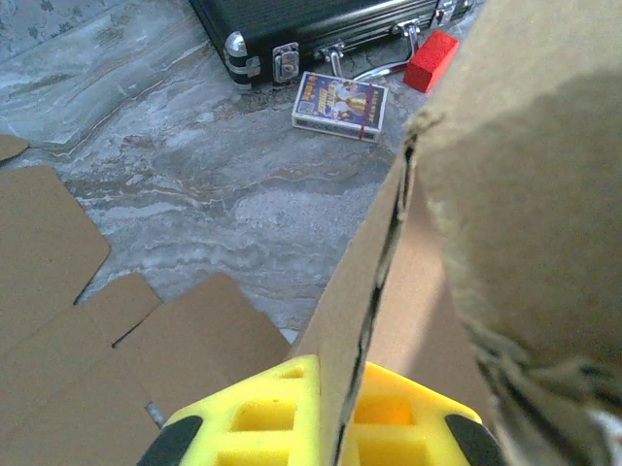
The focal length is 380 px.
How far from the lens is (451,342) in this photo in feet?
0.930

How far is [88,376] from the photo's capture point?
28.5 cm

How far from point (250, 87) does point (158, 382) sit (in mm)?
287

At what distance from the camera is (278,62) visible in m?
0.369

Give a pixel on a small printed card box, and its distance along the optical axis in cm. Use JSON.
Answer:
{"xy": [339, 106], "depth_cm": 37.6}

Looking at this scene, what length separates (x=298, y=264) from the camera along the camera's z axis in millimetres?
329

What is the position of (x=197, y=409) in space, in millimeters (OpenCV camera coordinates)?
(-20, 31, 66)

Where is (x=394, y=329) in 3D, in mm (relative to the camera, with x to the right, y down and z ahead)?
(58, 71, 283)

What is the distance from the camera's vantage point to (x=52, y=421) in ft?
0.892

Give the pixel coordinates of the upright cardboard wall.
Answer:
(374, 263)

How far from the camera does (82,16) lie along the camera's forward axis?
43.2cm

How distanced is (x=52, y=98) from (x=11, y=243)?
0.523ft

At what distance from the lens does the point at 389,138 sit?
1.268 ft

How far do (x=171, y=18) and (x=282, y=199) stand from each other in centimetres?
27.1

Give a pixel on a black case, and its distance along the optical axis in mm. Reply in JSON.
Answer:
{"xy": [321, 23], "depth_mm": 363}

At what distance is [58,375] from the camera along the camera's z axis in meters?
0.284

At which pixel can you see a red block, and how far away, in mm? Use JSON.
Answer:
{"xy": [430, 60], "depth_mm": 392}

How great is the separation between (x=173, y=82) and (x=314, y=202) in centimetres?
20.5

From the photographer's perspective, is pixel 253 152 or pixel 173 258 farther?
pixel 253 152

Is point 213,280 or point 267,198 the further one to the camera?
point 267,198

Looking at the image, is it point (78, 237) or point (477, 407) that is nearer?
point (477, 407)
